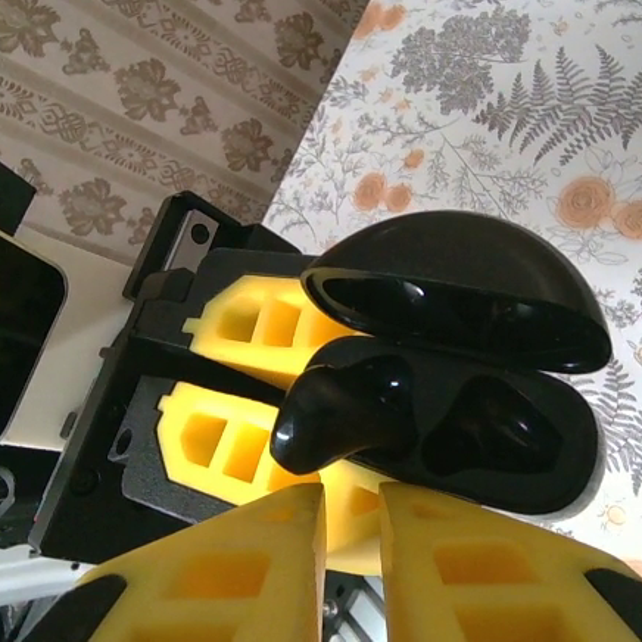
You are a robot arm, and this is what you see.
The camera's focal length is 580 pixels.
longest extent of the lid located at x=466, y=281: 4.0cm
